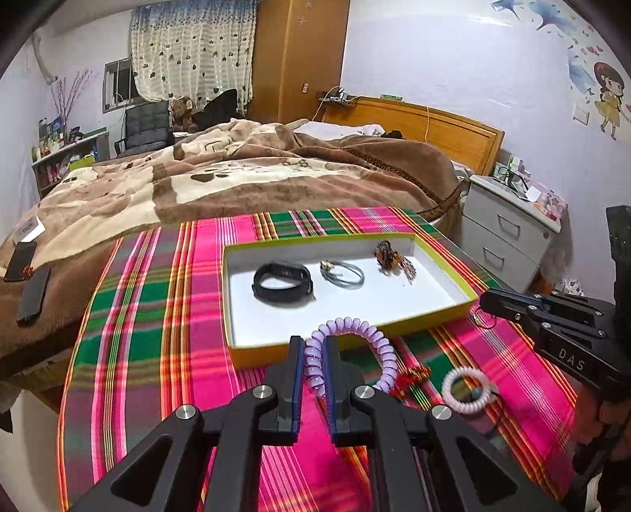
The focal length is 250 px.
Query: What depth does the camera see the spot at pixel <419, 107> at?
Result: approximately 125.1 cm
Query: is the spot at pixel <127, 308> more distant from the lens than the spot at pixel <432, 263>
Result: no
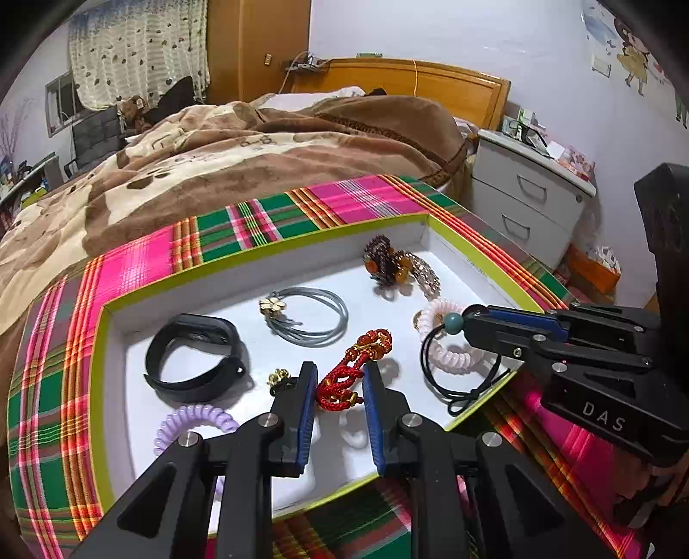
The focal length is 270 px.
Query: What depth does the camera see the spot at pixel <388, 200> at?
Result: approximately 30.9 cm
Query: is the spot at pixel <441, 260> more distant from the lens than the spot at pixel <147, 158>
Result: no
